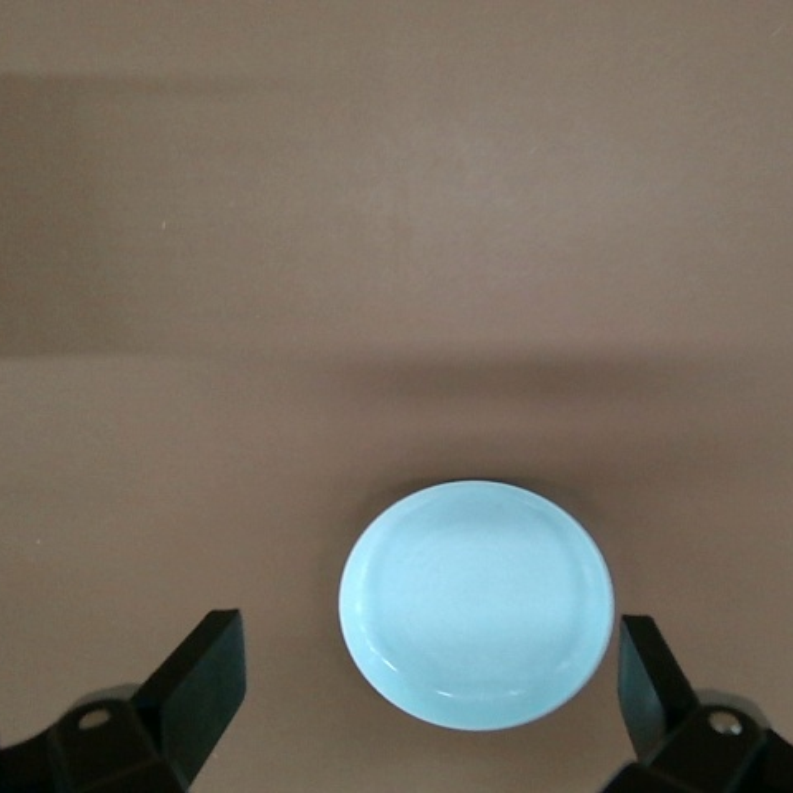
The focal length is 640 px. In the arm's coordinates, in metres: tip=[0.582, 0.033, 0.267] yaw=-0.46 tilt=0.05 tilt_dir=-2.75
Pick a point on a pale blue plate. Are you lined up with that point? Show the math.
Pale blue plate: pixel (478, 603)
Spot straight below the gripper: (473, 426)
Offset right in the image ~ 0.002 m
Offset up in the image ~ -0.128 m
Image right, in the arm's axes = (cos(yaw), sin(yaw)) = (cos(-0.46), sin(-0.46)) = (0.896, -0.444)
Image up, in the arm's axes = (-sin(yaw), cos(yaw)) = (0.444, 0.896)
Move = offset right * image right + offset up * image up = 0.002 * (0.896, -0.444) + (-0.128) * (0.444, 0.896) = (-0.055, -0.116) m
Goal = tip + move = (0.582, 0.033) + (-0.055, -0.116) = (0.527, -0.083) m
Distance to move = sqrt((-0.055)**2 + (-0.116)**2) = 0.128 m
Lined up (within 0.02 m)? 0.128 >= 0.02, so no
